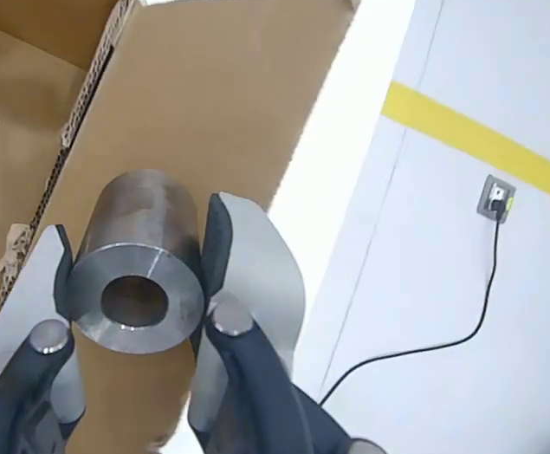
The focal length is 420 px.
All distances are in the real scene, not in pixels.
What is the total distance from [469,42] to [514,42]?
7.90 inches

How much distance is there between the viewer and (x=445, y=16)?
1333mm

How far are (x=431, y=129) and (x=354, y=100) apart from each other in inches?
36.02

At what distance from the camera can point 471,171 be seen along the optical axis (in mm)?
1398

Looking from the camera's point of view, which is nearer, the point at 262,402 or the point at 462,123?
the point at 262,402

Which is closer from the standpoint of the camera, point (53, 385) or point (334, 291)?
point (53, 385)

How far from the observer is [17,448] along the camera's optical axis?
0.206ft

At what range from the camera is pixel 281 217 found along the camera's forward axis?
1.487 feet

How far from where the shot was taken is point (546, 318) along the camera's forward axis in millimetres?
1621

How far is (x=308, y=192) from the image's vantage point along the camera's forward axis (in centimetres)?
46.4

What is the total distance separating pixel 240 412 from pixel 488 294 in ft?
5.03

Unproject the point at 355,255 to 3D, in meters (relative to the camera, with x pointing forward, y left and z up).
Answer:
(1.207, -0.200, -0.088)

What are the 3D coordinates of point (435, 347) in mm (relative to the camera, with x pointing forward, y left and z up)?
(1372, -442, -357)

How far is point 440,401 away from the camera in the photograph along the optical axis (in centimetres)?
140.1

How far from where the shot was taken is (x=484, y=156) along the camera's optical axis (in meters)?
1.42

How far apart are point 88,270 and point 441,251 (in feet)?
4.43
